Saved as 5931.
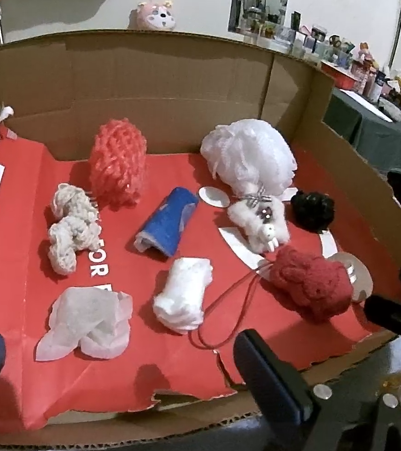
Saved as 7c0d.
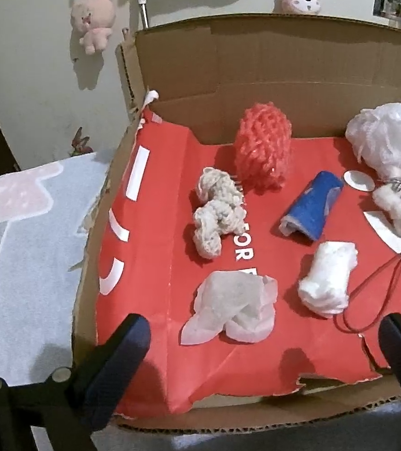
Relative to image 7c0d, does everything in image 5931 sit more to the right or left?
left
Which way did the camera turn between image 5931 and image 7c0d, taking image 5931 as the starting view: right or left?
left
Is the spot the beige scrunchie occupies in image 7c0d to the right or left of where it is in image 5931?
right
